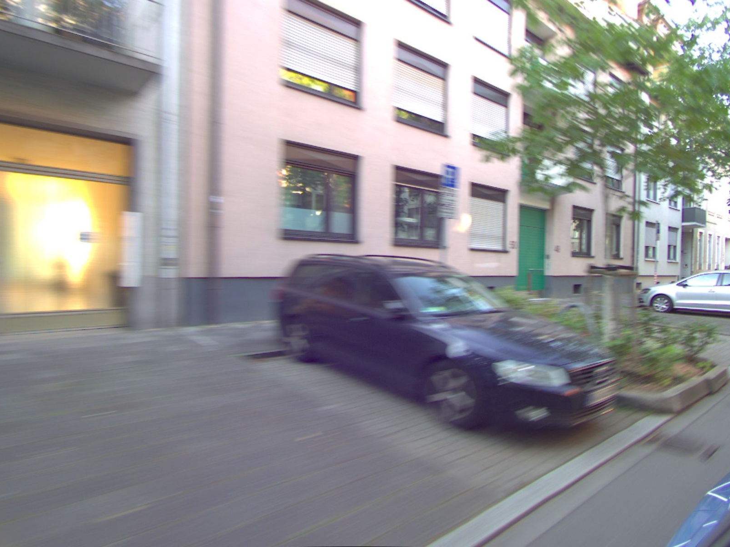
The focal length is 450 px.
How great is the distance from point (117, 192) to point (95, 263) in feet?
3.94

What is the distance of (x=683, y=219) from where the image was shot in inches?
1059

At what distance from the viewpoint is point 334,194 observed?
10246mm

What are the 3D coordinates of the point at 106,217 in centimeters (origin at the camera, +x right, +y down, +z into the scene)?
(-430, -90, 746)

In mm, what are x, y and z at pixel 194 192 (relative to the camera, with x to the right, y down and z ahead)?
(-3018, -1383, 7944)

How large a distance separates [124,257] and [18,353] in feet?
7.63

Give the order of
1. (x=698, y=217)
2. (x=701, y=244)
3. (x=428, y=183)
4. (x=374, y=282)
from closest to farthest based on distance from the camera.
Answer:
(x=374, y=282) → (x=428, y=183) → (x=698, y=217) → (x=701, y=244)

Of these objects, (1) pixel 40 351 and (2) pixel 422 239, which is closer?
(1) pixel 40 351

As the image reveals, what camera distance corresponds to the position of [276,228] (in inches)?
358

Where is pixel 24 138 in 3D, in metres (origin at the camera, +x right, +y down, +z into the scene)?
(-6.93, -2.64, 9.10)

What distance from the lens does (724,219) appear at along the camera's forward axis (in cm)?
3375

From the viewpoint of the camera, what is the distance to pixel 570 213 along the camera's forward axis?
1742 cm

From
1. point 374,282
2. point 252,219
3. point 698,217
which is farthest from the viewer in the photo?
point 698,217

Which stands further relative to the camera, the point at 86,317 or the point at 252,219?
the point at 252,219

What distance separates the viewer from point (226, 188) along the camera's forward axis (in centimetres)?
835

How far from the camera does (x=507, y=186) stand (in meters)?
14.6

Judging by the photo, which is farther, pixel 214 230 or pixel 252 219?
pixel 252 219

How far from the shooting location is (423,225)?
40.1 ft

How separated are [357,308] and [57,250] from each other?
16.9 ft

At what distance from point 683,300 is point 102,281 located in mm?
16264

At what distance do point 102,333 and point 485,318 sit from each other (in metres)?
5.90

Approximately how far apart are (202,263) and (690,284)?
14815 millimetres

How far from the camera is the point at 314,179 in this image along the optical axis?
521 inches
